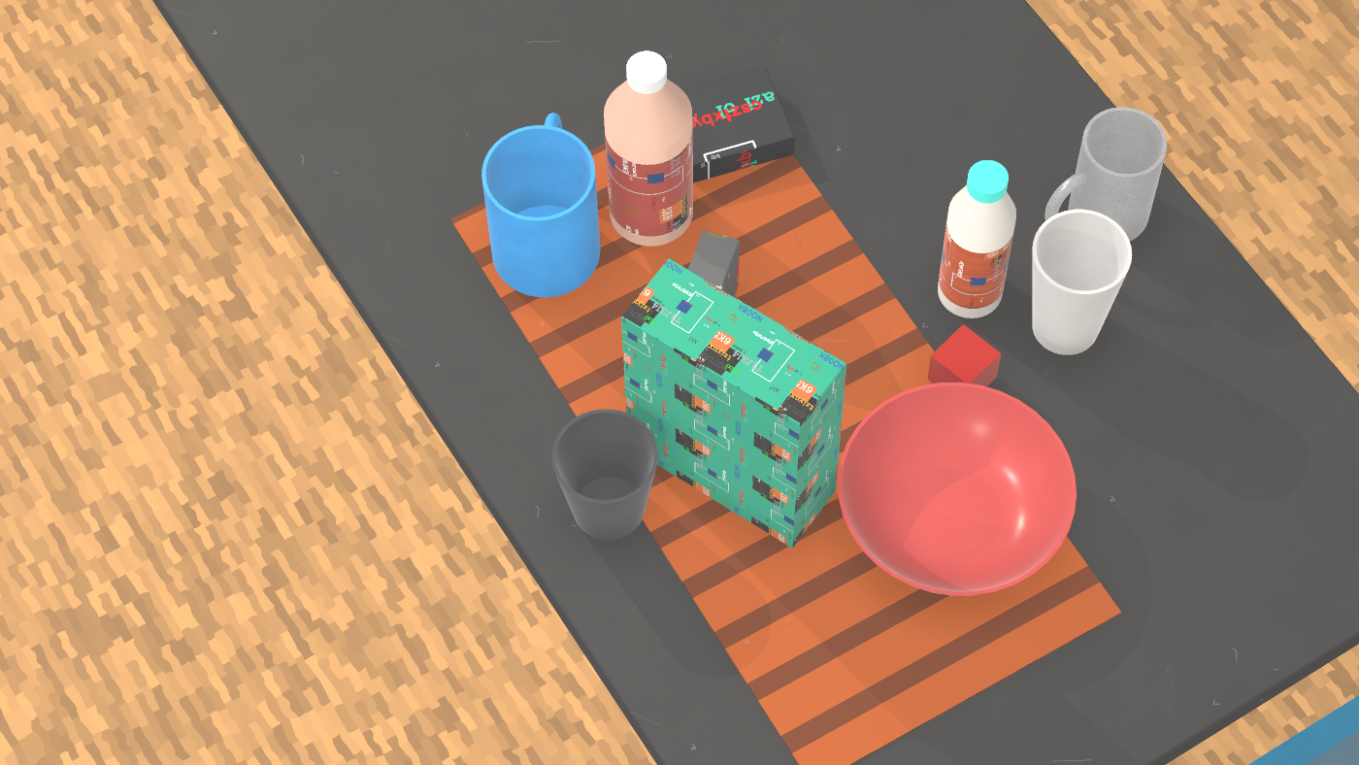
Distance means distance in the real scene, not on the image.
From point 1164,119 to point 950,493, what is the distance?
1.314 m

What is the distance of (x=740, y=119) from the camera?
89.51 inches

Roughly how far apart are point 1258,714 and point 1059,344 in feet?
3.055

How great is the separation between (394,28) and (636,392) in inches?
18.32

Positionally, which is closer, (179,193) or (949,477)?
(949,477)

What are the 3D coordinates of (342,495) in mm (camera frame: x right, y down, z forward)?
(-373, 125, 3106)

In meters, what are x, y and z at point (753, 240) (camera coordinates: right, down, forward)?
(0.060, -0.114, 2.251)

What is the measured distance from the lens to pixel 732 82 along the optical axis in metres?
2.291

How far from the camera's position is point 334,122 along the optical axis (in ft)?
7.584

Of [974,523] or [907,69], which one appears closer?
[974,523]

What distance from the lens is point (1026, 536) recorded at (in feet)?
6.920

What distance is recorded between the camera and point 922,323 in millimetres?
2215

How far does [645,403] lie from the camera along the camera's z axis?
2078 mm

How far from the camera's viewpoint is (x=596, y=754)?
9.702 feet

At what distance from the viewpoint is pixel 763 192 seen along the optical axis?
7.456ft

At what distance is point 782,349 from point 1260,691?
0.444 metres

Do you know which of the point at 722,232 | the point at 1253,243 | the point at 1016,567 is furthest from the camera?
the point at 1253,243

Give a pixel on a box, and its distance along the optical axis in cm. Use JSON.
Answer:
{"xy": [734, 401], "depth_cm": 198.0}

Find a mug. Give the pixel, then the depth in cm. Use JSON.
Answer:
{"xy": [1116, 169], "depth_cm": 226.2}
